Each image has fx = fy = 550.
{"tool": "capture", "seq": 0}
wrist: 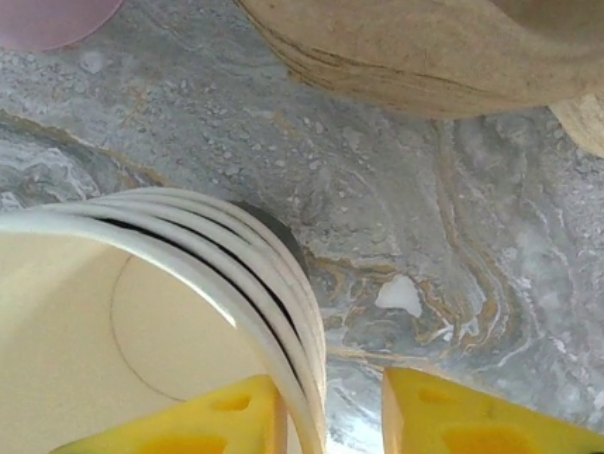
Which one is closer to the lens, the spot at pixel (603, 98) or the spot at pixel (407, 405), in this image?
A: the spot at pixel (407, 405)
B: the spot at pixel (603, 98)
A: the spot at pixel (407, 405)
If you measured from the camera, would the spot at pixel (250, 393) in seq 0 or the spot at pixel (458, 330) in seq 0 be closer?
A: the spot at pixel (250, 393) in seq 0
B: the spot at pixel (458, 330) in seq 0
A: the spot at pixel (250, 393) in seq 0
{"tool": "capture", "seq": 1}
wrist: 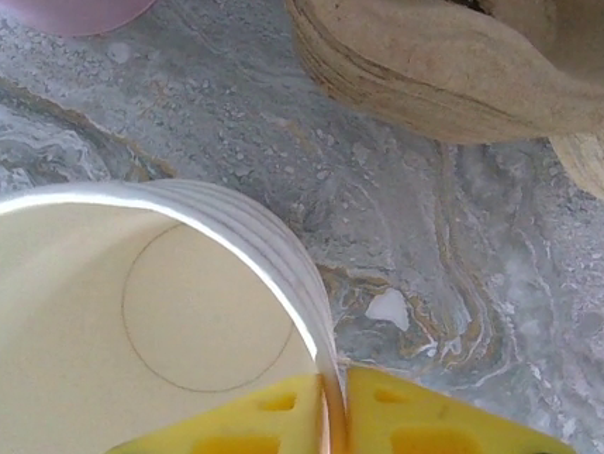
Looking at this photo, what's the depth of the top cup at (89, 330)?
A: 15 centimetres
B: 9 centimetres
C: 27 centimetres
A: 15 centimetres
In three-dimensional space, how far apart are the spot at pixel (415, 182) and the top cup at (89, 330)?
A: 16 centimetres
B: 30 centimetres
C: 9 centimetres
A: 16 centimetres
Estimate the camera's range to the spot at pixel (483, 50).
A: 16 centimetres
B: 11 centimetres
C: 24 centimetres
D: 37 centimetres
B: 11 centimetres
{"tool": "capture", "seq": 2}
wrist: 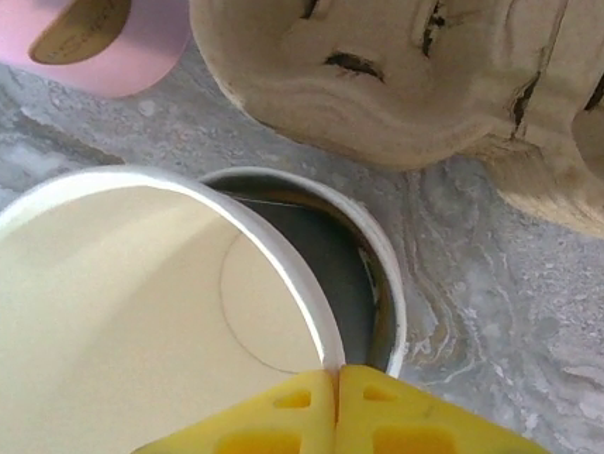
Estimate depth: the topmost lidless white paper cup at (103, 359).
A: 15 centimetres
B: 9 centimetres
A: 15 centimetres
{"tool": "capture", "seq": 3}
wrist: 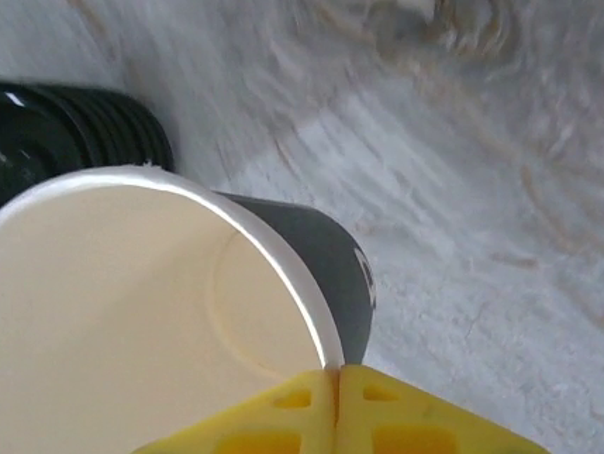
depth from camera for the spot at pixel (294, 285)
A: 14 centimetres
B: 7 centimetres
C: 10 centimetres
C: 10 centimetres
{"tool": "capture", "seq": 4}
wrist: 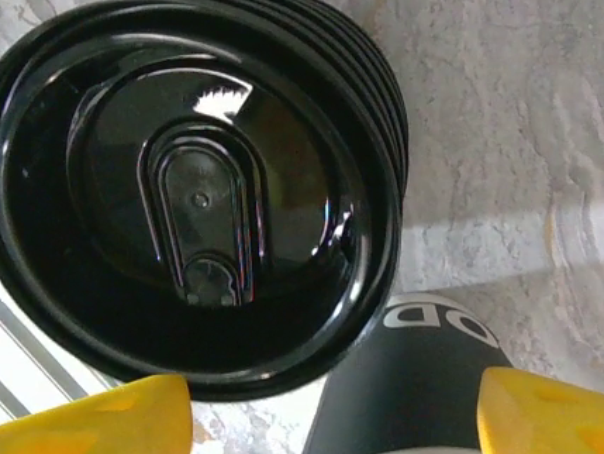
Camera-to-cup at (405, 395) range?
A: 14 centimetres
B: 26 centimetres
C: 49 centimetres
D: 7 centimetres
A: 14 centimetres
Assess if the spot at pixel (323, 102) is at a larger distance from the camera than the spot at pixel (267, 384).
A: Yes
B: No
B: No
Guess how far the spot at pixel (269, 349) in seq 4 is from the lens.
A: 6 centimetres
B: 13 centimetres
B: 13 centimetres
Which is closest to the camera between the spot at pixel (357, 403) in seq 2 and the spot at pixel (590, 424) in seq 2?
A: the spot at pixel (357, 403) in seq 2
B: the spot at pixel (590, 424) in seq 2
A: the spot at pixel (357, 403) in seq 2
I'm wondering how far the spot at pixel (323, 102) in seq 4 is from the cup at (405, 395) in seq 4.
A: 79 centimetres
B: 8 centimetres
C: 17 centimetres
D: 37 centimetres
B: 8 centimetres
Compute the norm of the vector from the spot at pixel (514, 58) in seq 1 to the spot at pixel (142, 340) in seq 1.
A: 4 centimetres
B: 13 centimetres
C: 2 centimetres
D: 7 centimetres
B: 13 centimetres
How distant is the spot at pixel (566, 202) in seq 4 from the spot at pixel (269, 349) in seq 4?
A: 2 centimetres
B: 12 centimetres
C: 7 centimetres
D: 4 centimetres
B: 12 centimetres
